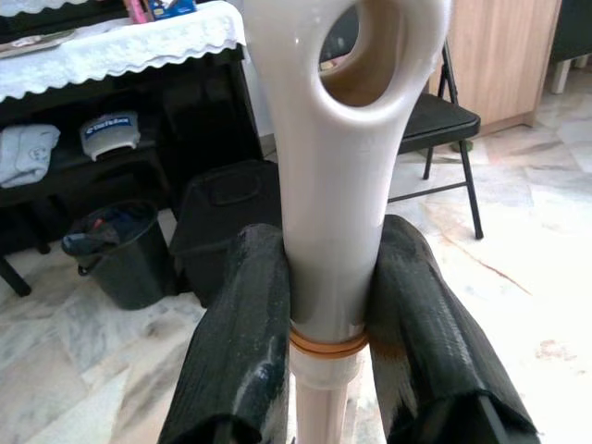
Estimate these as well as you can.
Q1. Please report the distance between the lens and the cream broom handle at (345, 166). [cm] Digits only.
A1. 6.3

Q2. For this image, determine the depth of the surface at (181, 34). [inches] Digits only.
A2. 40.9

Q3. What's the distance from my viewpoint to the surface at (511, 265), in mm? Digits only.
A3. 1043

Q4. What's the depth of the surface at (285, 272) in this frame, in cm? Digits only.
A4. 7.8

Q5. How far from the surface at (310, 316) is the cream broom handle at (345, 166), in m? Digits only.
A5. 0.040

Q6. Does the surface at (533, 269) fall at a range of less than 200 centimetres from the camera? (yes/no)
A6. yes

